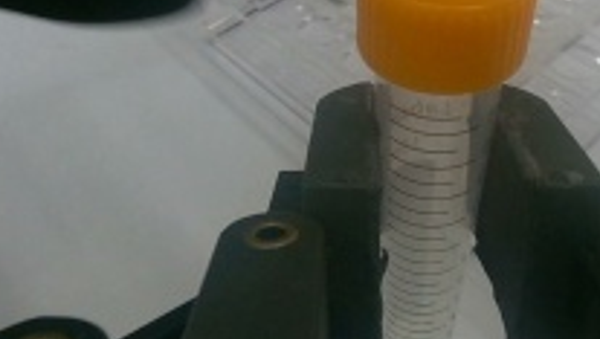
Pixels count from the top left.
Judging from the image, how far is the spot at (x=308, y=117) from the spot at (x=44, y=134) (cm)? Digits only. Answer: 10.2
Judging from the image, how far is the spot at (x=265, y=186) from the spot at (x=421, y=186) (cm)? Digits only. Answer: 15.2
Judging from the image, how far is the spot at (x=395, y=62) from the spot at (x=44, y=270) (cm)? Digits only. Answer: 18.5
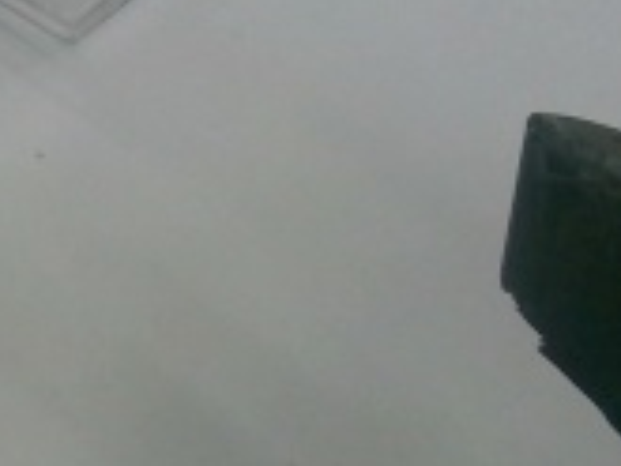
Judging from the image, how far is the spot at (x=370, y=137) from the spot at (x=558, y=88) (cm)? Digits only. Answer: 5.3
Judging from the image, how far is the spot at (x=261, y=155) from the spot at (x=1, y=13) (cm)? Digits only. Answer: 9.3
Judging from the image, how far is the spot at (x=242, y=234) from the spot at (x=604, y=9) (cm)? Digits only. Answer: 12.9
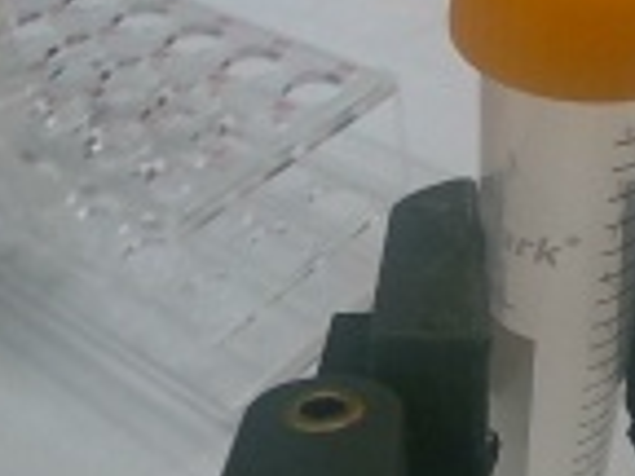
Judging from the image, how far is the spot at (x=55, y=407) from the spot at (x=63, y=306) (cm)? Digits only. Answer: 4.2
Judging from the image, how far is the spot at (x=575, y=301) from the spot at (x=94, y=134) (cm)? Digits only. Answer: 20.2
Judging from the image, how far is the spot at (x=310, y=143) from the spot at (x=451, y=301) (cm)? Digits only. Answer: 17.4
